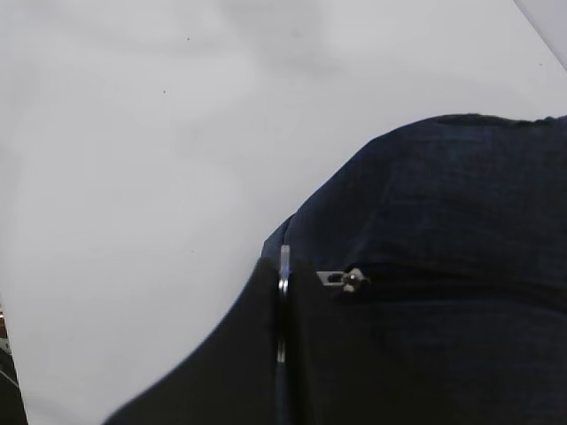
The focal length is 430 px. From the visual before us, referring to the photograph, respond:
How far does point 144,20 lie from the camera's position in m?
0.40

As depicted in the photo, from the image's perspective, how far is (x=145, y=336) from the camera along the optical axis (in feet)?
0.90

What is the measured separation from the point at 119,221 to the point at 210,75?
159mm

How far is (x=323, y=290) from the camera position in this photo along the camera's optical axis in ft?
0.32

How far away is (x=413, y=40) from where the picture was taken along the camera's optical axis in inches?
19.26

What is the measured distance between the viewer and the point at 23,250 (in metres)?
0.28

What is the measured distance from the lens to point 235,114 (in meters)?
0.38

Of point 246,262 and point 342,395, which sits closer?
point 342,395

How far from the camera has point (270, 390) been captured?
0.06 metres

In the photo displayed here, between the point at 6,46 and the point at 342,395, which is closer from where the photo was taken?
the point at 342,395

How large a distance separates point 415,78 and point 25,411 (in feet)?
1.41

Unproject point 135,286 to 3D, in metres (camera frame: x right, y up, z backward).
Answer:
(-0.098, -0.059, -0.286)

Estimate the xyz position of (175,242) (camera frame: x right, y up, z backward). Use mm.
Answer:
(-77, -32, -307)

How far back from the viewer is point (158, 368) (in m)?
0.27

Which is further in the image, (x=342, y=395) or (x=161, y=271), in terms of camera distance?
(x=161, y=271)

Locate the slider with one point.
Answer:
(347, 280)

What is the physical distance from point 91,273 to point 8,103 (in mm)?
150

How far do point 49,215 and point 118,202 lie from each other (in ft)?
0.14
